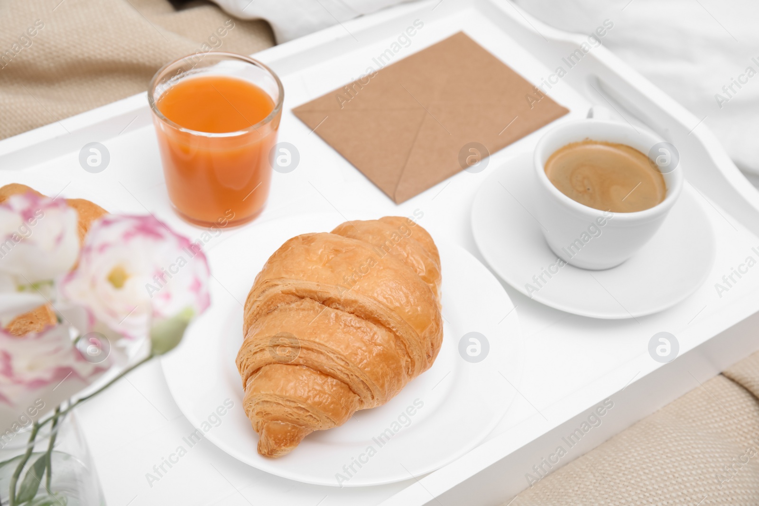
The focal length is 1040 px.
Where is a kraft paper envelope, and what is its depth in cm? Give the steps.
Location: (427, 115)
Opposite edges: (316, 133), (564, 107)
Apparent span = √((564 − 316)² + (133 − 107)²) = 249 px
True span ≈ 18.7 cm
Distance from the camera = focal length × true span / apparent span = 1040 × 18.7 / 249 = 78.1 cm
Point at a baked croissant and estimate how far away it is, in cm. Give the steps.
Location: (337, 327)
Opposite edges: (255, 430), (421, 227)
Apparent span = √((421 − 255)² + (430 − 227)²) = 262 px
True span ≈ 14.3 cm
Distance from the camera = focal length × true span / apparent span = 1040 × 14.3 / 262 = 56.8 cm
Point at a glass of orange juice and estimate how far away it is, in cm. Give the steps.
Location: (217, 135)
Opposite edges: (212, 51), (218, 225)
Apparent span = √((218 − 212)² + (225 − 51)²) = 174 px
True span ≈ 11.1 cm
Distance from the camera = focal length × true span / apparent span = 1040 × 11.1 / 174 = 66.3 cm
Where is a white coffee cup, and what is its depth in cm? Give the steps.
Location: (589, 222)
Opposite edges: (569, 263), (636, 128)
Apparent span = √((636 − 569)² + (263 − 128)²) = 151 px
True span ≈ 9.5 cm
Distance from the camera = focal length × true span / apparent span = 1040 × 9.5 / 151 = 65.4 cm
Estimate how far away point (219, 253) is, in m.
0.655
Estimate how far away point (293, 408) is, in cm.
55.2
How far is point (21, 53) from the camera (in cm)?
77.9
